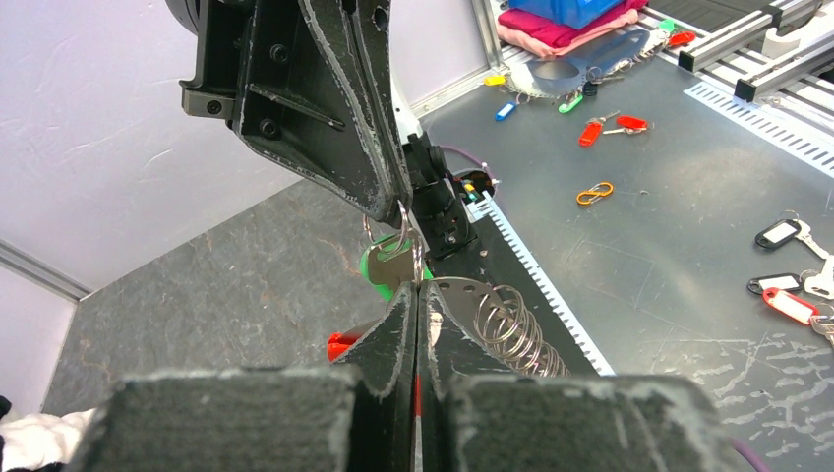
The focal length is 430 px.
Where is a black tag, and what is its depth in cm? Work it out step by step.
Pixel: (783, 230)
Opposite edges: (758, 245), (798, 223)
Size in pixels = √((798 - 758)² + (245 - 223)²) = 46 px
True size ≈ 4.8 cm
Depth = focal length · true size / size in pixels = 430 · 4.8 / 46 = 44.9 cm
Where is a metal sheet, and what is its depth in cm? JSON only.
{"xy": [650, 260], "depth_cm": 49.9}
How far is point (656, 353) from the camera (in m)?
0.434
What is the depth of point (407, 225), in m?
0.150
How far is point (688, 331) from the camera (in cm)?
43.5
